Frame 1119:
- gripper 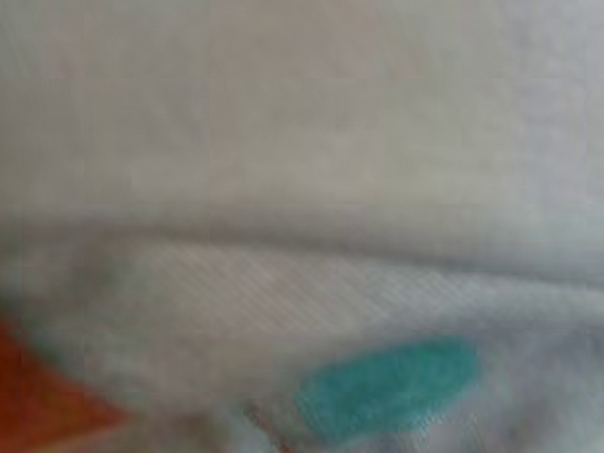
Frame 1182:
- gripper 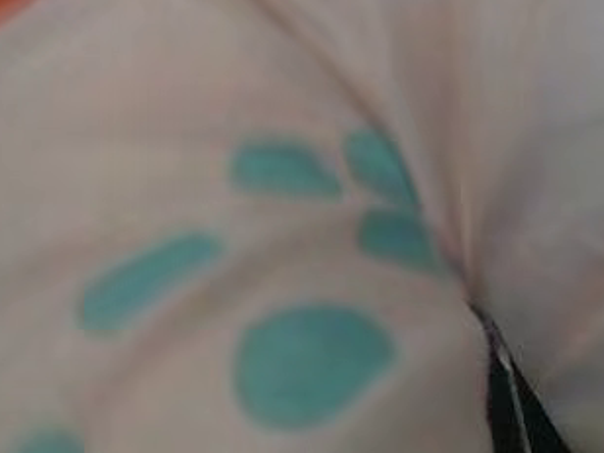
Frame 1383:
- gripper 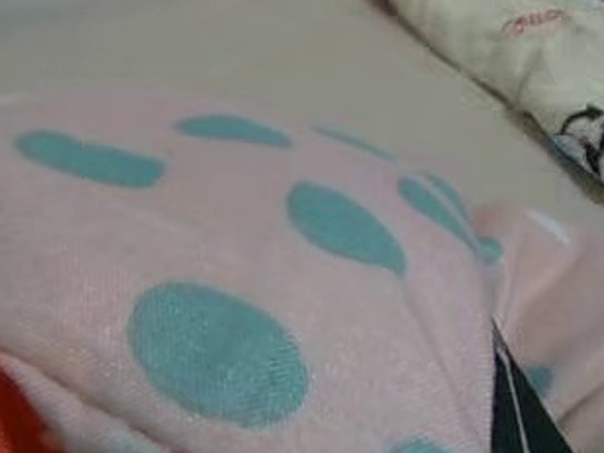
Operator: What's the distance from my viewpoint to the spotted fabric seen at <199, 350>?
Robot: 64 millimeters
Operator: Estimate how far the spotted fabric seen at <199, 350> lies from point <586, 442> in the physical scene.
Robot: 55 millimeters
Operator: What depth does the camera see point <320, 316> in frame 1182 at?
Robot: 72 millimeters
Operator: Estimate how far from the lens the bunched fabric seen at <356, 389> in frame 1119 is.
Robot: 65 millimeters
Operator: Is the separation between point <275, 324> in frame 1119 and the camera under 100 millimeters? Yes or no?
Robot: yes
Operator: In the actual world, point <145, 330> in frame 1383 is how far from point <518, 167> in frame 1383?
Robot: 794 millimeters
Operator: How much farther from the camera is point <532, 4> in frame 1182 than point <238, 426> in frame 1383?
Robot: 35 millimeters
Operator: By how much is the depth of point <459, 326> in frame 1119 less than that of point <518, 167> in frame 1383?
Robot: 754 millimeters
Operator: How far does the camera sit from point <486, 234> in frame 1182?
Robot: 97 millimeters
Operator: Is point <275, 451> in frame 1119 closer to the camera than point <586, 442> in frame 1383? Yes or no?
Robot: yes
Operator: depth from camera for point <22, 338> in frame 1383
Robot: 64 millimeters
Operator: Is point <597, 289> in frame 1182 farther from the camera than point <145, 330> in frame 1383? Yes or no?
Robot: yes
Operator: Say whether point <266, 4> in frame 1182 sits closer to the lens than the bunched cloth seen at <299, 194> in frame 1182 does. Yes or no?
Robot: no
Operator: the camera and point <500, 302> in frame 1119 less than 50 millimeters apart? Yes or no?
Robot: no
